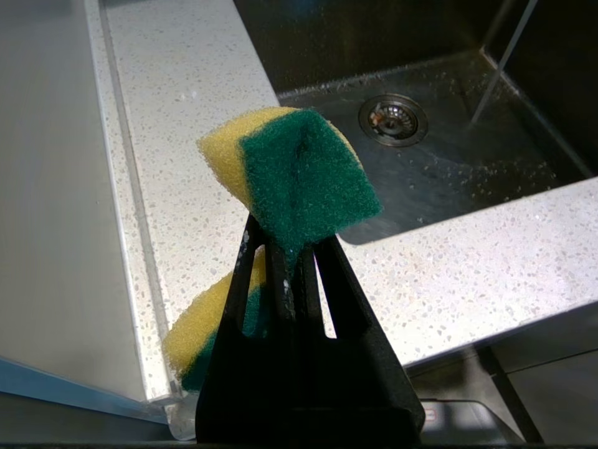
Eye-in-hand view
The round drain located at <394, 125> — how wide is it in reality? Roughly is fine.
Close to 11 centimeters.
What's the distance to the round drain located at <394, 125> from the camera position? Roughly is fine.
67 centimeters or so.
